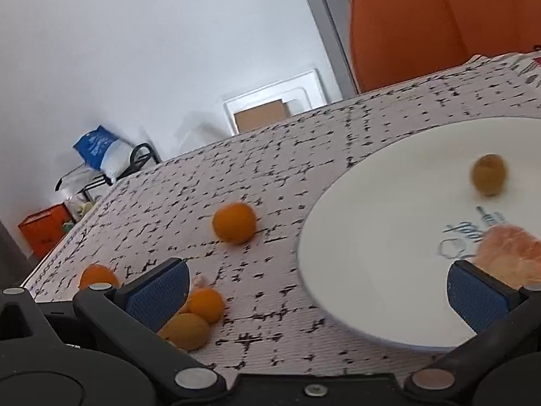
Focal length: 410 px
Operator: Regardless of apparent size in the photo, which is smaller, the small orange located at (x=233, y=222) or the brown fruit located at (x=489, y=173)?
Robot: brown fruit
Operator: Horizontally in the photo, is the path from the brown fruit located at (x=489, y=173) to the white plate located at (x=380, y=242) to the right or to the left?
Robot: left
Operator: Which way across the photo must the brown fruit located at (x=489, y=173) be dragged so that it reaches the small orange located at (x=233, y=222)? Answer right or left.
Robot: left
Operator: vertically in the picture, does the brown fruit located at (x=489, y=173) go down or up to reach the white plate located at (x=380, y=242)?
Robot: down
